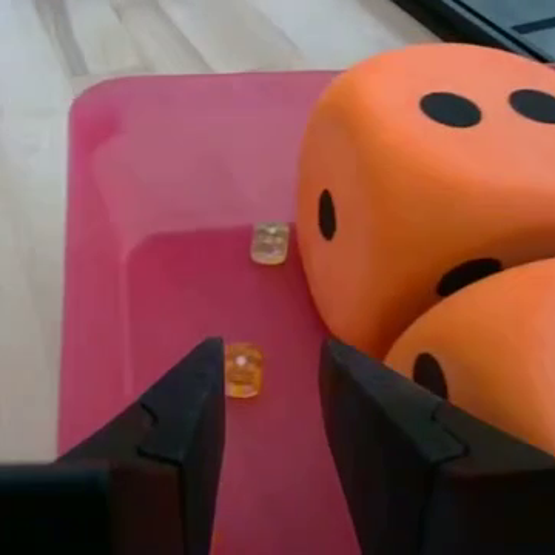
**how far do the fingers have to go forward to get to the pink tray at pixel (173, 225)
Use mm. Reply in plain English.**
The approach depth from the fingertips to the pink tray at pixel (173, 225) is about 112 mm.

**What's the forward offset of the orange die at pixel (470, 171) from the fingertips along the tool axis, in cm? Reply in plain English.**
The fingertips would draw level with the orange die at pixel (470, 171) after a forward move of 2.5 cm.

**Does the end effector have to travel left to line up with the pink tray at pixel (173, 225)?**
yes

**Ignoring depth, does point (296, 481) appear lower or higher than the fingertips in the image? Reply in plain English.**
Point (296, 481) is lower in the image.

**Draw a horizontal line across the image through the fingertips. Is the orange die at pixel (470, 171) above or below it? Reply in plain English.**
The orange die at pixel (470, 171) appears above the fingertips in the image.

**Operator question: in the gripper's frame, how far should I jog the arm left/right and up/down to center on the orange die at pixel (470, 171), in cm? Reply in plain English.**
To line the gripper up with the orange die at pixel (470, 171) in its own frame, it should move 4.7 cm to the right and 3.8 cm up.

